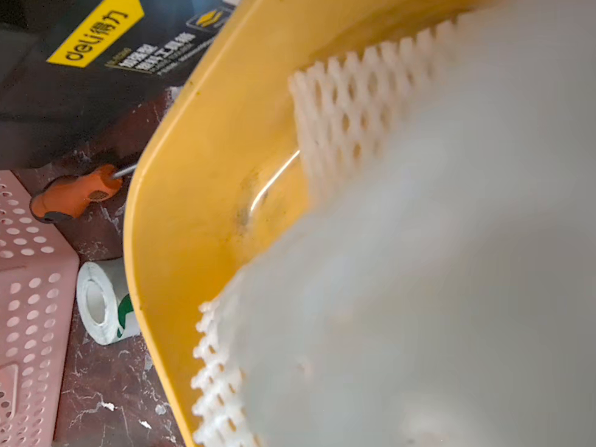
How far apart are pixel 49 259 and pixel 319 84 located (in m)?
0.260

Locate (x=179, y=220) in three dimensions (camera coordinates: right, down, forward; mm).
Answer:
(-52, -1, 171)

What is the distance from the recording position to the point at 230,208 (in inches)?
7.52

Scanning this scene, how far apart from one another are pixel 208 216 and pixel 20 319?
0.212 meters

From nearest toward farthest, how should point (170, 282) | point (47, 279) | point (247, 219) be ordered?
point (170, 282)
point (247, 219)
point (47, 279)

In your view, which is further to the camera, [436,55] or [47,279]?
[47,279]

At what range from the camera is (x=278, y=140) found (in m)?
0.174

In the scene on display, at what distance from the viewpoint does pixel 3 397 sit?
0.300 meters

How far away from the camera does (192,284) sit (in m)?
0.177

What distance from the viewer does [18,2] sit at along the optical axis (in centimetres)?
9.9

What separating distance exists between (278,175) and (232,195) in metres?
0.023

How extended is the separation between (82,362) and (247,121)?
292 mm

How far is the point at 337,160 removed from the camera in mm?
135

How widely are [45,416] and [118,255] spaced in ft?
0.688

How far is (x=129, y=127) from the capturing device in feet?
0.848

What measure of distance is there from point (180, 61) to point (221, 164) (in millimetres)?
52

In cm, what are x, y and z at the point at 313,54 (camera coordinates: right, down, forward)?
(0.4, -4.9, 13.3)

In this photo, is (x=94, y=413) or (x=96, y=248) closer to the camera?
(x=96, y=248)

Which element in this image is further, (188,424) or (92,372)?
(92,372)

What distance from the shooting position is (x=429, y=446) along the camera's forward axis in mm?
80

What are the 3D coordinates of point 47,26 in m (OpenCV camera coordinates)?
(-0.074, -0.054, 0.113)

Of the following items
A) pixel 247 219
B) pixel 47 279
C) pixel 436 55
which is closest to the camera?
pixel 436 55

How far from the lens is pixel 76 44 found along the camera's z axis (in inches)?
5.66
